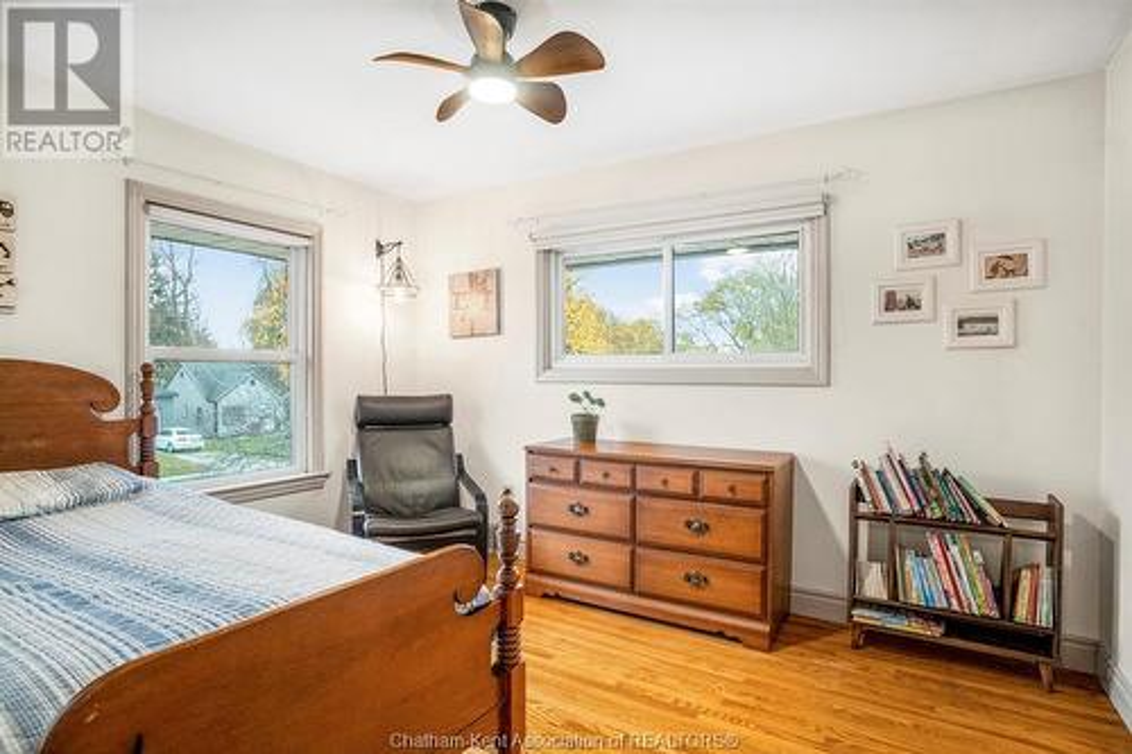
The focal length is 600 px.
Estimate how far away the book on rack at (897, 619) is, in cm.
248.8
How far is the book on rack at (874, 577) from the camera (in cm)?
257.8
